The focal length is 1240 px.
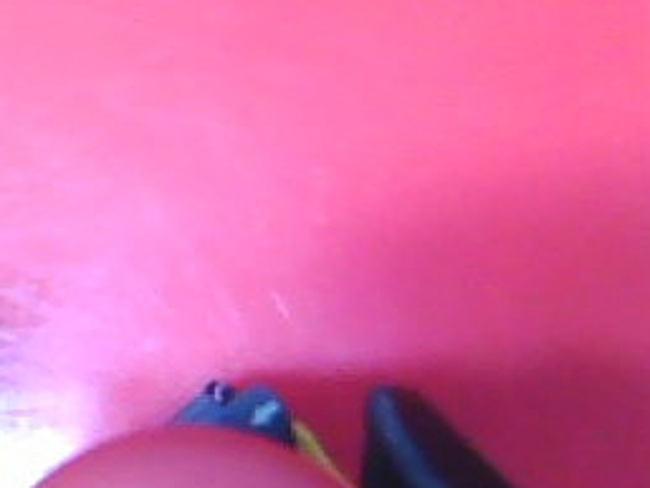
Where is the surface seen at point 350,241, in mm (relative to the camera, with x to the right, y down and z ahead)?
(3, 0, 174)

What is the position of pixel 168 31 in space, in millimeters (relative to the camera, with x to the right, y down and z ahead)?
(-22, -31, 177)

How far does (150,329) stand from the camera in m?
0.171

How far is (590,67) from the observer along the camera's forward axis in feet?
0.588

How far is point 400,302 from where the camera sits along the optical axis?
173mm

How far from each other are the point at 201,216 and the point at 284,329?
1.9cm

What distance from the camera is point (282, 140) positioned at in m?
0.175

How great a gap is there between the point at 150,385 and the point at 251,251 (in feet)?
0.075

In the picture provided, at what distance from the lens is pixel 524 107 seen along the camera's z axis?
0.584ft

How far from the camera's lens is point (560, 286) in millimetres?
175

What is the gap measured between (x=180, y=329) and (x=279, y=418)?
0.167 feet

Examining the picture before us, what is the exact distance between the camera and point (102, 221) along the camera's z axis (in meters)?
0.173

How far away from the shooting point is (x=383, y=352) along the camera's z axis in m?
0.172

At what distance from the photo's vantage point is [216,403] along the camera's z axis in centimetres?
14.2

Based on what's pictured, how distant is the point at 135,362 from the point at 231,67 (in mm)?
44

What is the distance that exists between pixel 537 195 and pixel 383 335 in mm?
29

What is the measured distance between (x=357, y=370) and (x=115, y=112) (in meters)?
0.049

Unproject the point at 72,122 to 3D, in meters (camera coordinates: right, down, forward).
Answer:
(-0.036, -0.017, 0.174)
